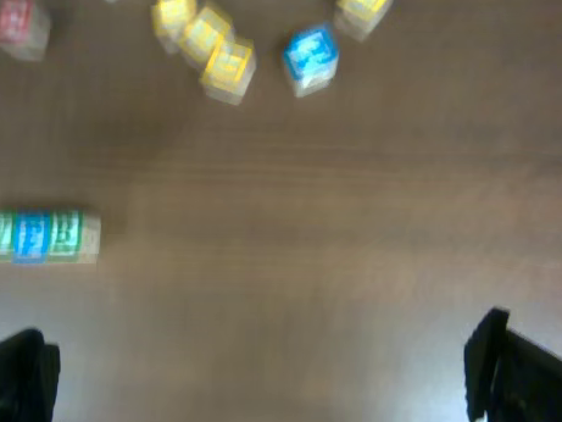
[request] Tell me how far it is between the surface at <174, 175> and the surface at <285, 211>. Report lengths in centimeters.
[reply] 10.3
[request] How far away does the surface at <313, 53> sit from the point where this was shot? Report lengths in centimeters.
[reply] 32.1
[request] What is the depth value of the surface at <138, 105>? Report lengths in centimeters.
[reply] 35.4
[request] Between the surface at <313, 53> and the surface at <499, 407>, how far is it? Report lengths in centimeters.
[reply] 28.8
